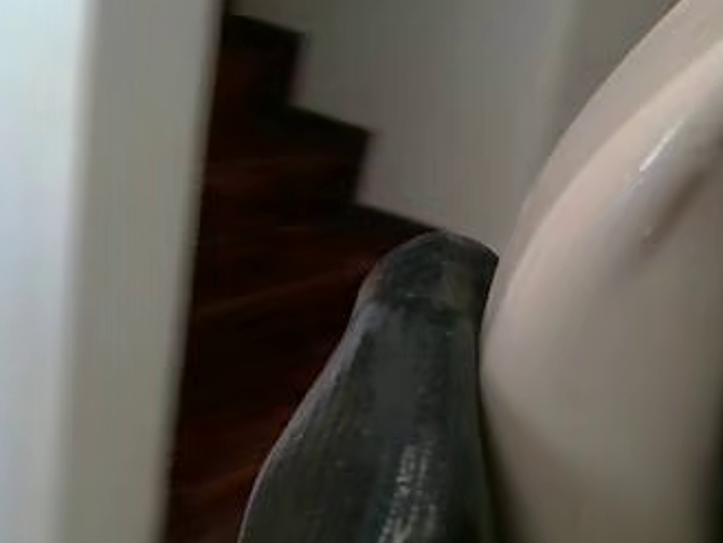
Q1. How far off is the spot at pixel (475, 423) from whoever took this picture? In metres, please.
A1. 0.064m.

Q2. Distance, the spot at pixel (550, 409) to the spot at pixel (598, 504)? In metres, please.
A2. 0.008m.

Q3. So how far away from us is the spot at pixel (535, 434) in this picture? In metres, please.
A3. 0.064m.

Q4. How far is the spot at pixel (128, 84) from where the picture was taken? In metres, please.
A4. 0.891m.

